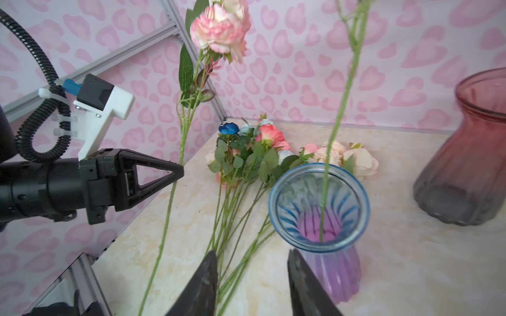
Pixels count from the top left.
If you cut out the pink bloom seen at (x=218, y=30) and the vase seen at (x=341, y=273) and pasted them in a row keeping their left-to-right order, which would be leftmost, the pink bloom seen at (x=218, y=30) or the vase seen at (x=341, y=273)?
The pink bloom.

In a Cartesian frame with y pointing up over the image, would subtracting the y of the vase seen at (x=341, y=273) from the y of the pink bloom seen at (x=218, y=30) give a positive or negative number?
Positive.

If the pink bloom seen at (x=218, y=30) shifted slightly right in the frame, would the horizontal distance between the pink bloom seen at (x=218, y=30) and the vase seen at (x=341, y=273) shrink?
Yes.

